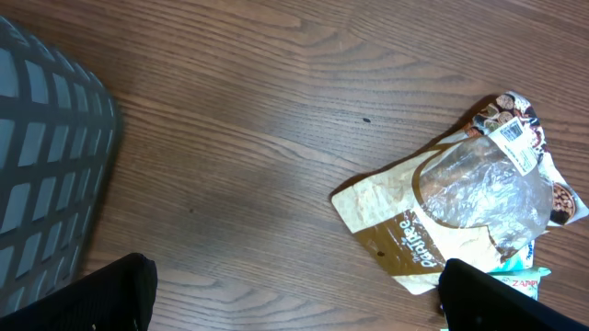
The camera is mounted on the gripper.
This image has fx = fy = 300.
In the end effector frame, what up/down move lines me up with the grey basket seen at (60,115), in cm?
Up 2.0 centimeters
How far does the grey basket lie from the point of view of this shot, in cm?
18.2 centimeters
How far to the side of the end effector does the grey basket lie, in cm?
Left 14.5 centimeters
